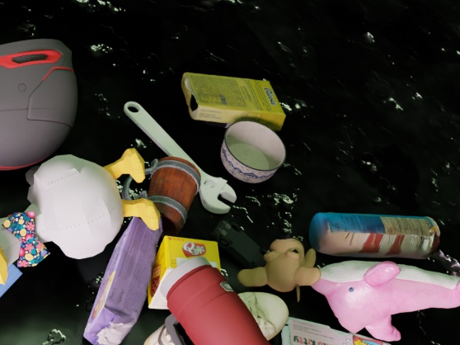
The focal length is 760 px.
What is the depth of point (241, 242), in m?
1.211
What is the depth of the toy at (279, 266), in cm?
119.1
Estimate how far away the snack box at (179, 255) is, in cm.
111.6
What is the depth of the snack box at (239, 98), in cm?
140.6
